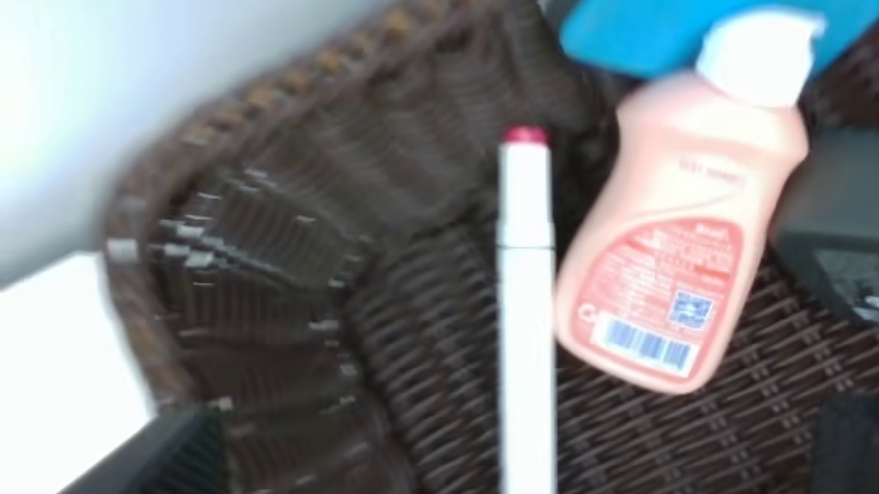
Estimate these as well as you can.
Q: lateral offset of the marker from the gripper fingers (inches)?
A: Right 0.3 inches.
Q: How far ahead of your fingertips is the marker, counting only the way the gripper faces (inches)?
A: Approximately 5.7 inches.
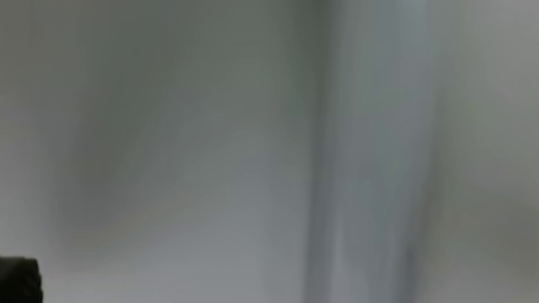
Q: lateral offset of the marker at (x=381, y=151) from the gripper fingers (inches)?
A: Right 0.4 inches.
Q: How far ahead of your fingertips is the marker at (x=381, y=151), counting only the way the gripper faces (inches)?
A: Approximately 0.2 inches.
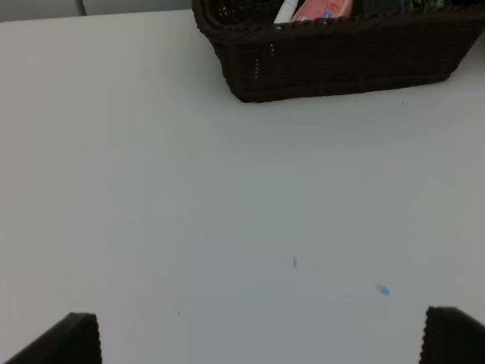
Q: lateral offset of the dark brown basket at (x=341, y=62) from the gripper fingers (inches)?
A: Right 3.7 inches.
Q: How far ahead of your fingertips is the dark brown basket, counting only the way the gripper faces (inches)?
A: Approximately 16.3 inches.
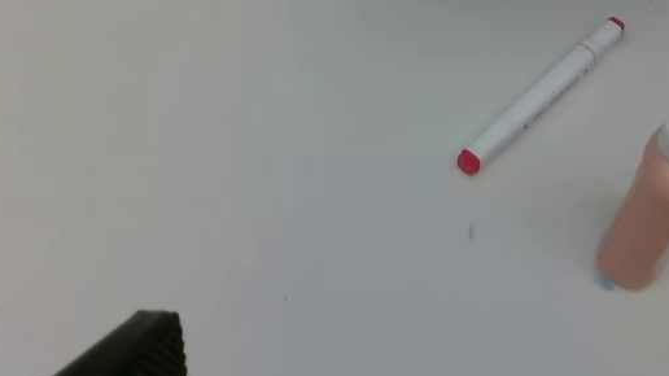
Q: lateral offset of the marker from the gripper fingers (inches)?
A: Right 2.9 inches.
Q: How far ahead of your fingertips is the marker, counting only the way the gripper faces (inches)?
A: Approximately 13.0 inches.
